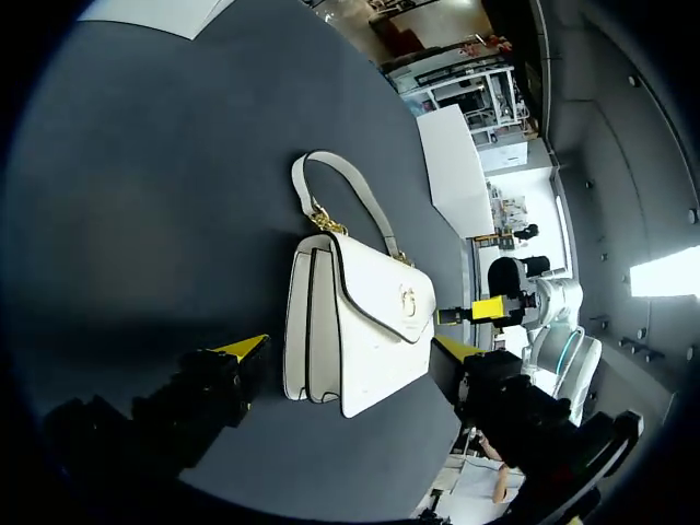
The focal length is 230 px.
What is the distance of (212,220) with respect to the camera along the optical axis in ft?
0.459

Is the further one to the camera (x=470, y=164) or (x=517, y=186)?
(x=517, y=186)

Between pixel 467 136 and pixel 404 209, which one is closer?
pixel 404 209

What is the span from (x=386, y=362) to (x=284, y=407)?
9.8cm

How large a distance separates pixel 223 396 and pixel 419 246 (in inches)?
16.86

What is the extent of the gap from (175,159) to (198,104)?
56mm

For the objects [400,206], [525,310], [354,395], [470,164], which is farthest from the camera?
[470,164]

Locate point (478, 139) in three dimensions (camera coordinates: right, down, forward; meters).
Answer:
(2.635, -2.483, 3.724)

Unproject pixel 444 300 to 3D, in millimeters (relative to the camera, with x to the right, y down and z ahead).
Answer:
(245, 101, 556)

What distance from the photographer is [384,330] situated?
193mm

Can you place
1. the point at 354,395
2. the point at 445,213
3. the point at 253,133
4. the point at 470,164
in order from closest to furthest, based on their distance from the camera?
1. the point at 354,395
2. the point at 253,133
3. the point at 470,164
4. the point at 445,213

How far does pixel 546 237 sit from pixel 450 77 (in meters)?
4.194

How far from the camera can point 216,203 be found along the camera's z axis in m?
0.143

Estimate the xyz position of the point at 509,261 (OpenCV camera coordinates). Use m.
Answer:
(0.260, 0.002, 0.313)

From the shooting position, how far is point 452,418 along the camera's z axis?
0.626m

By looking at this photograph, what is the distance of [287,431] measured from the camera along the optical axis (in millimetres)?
159

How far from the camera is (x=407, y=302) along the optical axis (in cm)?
23.4

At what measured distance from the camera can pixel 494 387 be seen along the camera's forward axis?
0.056 meters

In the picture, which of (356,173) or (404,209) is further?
(404,209)

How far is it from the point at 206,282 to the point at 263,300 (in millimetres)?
48

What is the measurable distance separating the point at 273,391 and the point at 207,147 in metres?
0.198

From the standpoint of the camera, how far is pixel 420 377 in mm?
394

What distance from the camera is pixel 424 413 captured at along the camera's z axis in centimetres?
41.0
